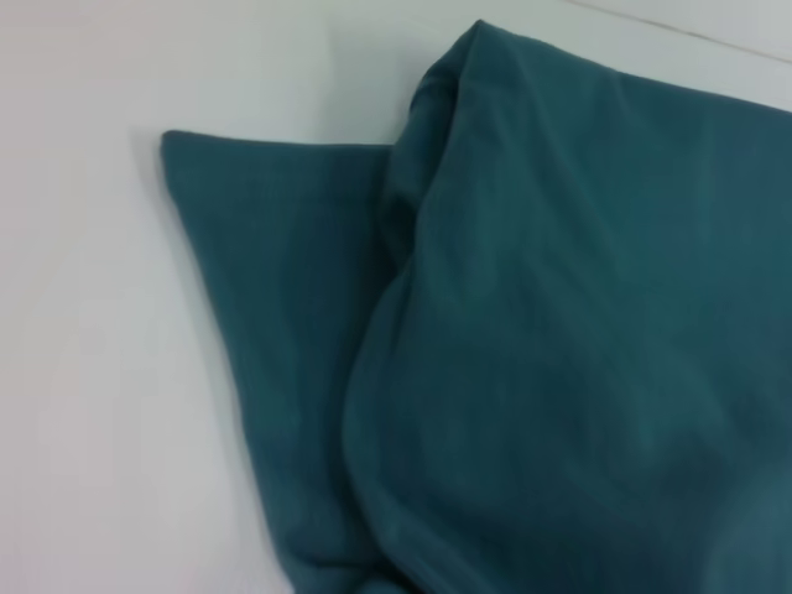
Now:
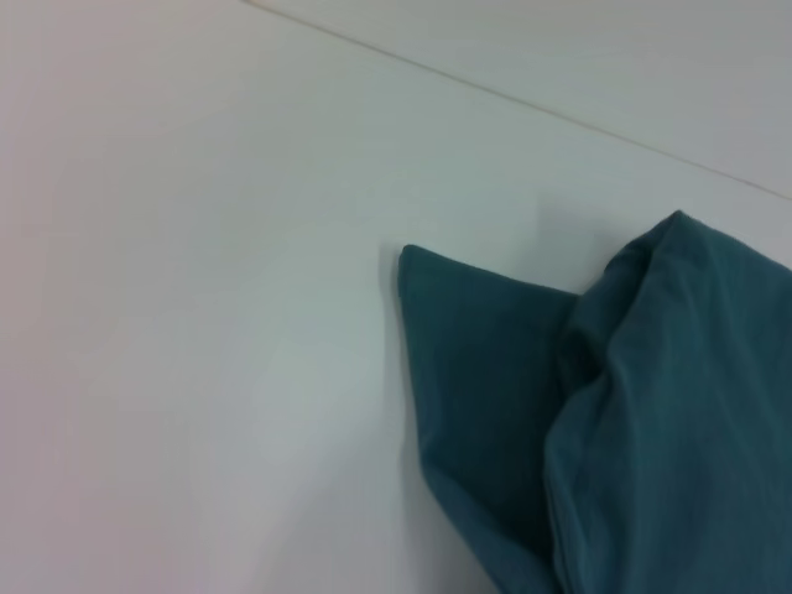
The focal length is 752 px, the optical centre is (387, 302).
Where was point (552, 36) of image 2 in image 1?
out of view
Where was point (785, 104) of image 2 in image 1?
out of view
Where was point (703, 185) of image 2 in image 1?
out of view
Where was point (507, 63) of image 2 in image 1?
out of view
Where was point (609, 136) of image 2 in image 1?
out of view
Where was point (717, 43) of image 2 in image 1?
out of view
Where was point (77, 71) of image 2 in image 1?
out of view
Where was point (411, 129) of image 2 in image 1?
out of view
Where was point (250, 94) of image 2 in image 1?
out of view
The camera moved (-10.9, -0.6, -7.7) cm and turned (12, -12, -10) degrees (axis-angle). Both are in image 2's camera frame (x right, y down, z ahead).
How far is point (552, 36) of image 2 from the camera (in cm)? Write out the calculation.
Match in image 1: out of view, so can't triangulate
Depth by eye ~ 42.7 cm
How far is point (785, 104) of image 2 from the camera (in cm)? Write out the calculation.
Match in image 1: out of view, so can't triangulate
Depth by eye ~ 47.5 cm
